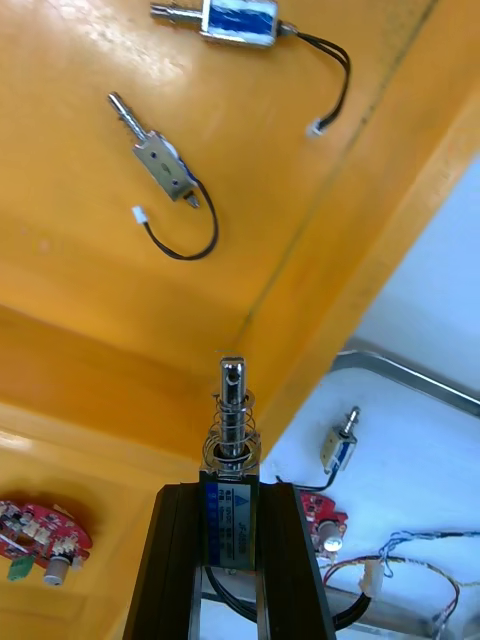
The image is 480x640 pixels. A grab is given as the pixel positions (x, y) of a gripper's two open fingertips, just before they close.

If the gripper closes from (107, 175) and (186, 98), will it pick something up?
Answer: Yes

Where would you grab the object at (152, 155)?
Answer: [[122, 169], [182, 118]]

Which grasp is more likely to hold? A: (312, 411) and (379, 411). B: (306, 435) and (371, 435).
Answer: B

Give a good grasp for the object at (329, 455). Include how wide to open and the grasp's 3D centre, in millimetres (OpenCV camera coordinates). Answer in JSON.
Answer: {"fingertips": [[310, 446], [358, 450]], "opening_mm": 38, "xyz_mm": [76, 101, 286]}

